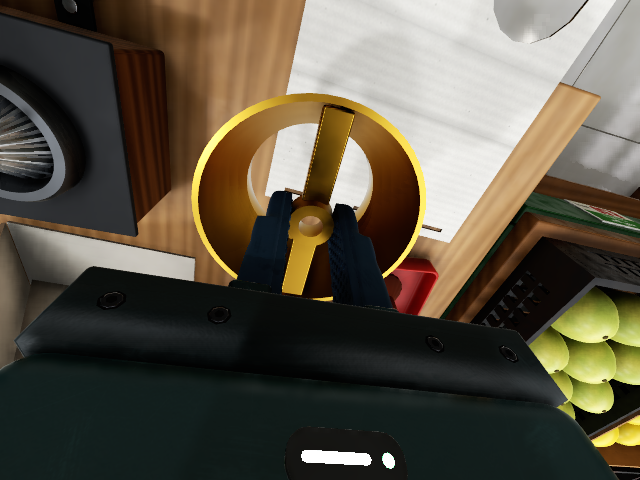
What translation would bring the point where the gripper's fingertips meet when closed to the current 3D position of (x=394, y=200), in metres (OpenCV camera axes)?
(0.049, -0.008, 0.008)

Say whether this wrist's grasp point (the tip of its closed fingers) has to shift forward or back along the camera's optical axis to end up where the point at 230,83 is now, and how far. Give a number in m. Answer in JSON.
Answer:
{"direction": "forward", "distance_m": 0.075}

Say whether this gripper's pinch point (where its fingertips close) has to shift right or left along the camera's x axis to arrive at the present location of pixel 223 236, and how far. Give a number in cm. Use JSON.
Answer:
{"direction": "left", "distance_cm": 5.1}

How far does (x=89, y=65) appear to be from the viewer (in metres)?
0.150

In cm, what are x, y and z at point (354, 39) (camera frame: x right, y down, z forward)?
(2.7, -15.5, 21.0)

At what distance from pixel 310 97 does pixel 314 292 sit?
114 millimetres

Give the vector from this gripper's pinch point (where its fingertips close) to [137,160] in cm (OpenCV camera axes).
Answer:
(-13.0, -4.4, 5.0)

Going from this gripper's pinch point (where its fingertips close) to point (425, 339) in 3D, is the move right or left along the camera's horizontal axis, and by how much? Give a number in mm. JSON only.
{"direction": "right", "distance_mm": 31}

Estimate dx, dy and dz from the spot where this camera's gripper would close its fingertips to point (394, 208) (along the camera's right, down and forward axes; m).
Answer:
(0.049, -0.004, 0.009)

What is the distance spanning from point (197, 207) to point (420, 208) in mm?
113

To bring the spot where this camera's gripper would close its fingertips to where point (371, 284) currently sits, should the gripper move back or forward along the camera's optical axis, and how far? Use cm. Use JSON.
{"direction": "back", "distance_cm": 5.4}

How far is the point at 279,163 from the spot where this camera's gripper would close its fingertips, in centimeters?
13.0

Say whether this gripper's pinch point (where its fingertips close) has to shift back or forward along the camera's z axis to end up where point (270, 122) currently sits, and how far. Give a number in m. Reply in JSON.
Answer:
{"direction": "back", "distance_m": 0.018}

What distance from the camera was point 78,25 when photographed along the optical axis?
199 millimetres

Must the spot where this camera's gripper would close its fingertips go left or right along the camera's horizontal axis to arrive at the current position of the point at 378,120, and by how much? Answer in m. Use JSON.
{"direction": "right", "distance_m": 0.030}

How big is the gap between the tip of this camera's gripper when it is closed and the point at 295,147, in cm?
12.6

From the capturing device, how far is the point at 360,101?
235mm

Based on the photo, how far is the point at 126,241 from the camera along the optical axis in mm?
309

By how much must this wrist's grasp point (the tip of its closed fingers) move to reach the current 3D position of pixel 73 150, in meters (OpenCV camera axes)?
(-0.145, -0.040, 0.015)

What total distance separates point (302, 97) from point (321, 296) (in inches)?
4.52
